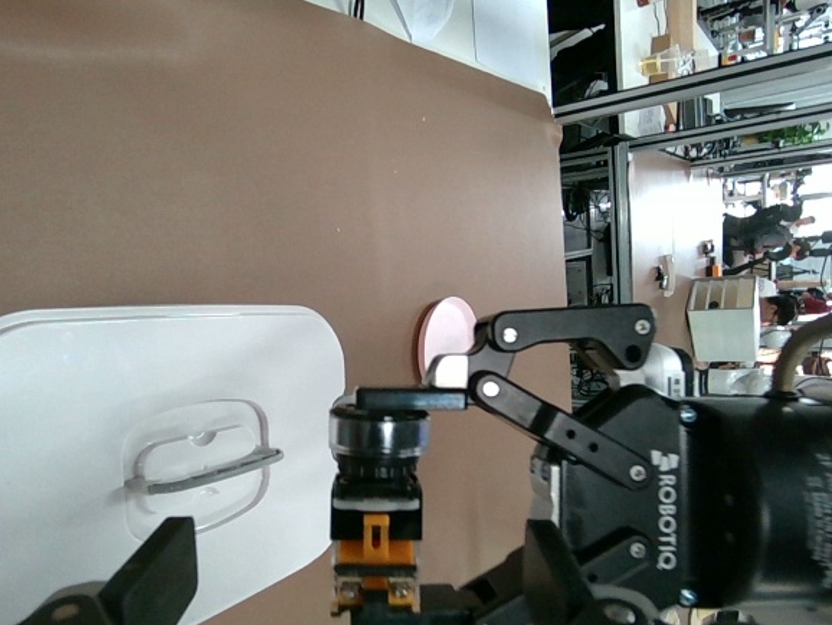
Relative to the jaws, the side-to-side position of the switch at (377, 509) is 0.2 inches to the right.
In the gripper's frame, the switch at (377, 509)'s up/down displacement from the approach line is 0.5 inches up.
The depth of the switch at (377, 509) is 6.4 inches.
